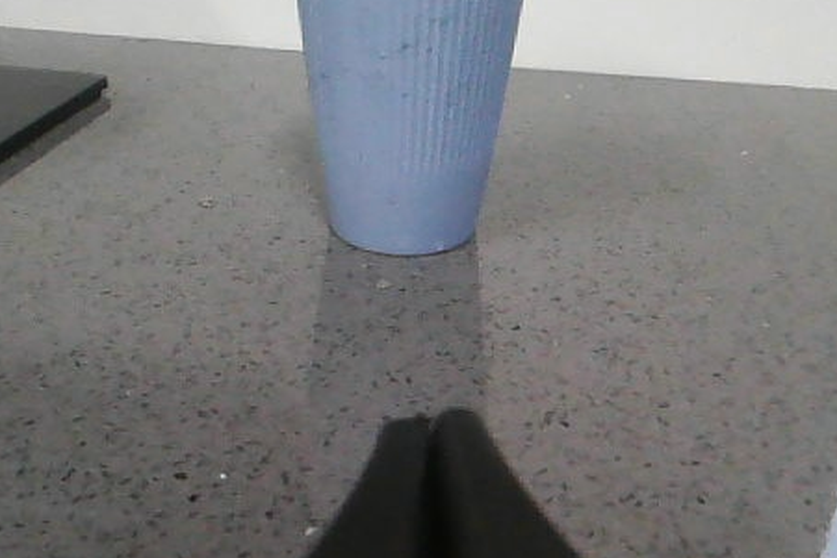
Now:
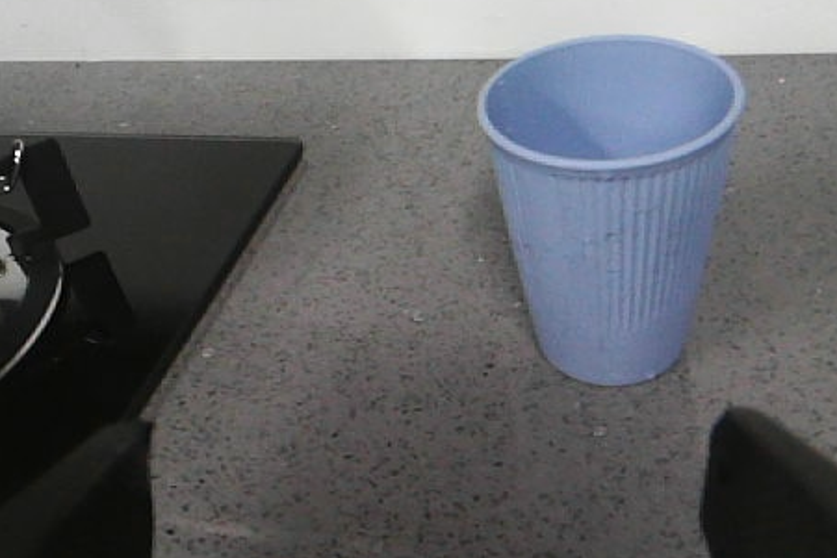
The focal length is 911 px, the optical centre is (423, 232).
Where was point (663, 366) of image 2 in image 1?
[452, 238]
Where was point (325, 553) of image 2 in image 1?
[61, 360]
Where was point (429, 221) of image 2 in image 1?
[232, 145]
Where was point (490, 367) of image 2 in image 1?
[277, 239]
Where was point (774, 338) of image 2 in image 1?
[560, 232]
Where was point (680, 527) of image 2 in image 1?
[455, 349]
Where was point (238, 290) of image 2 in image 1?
[9, 174]
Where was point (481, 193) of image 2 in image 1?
[289, 130]
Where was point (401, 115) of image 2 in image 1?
[217, 78]
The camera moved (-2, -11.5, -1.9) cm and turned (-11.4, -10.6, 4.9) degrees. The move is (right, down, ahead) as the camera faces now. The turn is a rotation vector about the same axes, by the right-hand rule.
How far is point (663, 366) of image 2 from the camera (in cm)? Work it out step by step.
Same point in image 1: (452, 238)
Lens distortion: small
Without the rotation = (452, 238) rotated by (11.4, 10.6, -4.9) degrees = (619, 42)
Shift in y = 42 − 366 = -324 px
Pixels from centre = 42 − 232 = -190 px
Depth = (focal length × move down − pixels from centre × move ahead) ÷ shift = (911 × (-11.5) − (-190) × (-1.9)) ÷ (-324) = (-10476.5 − 361) ÷ (-324) = -10837.5 ÷ (-324) = 33.4 cm
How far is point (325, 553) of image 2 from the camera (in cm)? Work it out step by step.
Same point in image 1: (61, 360)
Lens distortion: small
Without the rotation = (61, 360) rotated by (11.4, 10.6, -4.9) degrees = (251, 197)
Shift in y = 197 − 553 = -356 px
Pixels from centre = 197 − 232 = -35 px
Depth = (focal length × move down − pixels from centre × move ahead) ÷ shift = (911 × (-11.5) − (-35) × (-1.9)) ÷ (-356) = (-10476.5 − 66.5) ÷ (-356) = -10543 ÷ (-356) = 29.6 cm
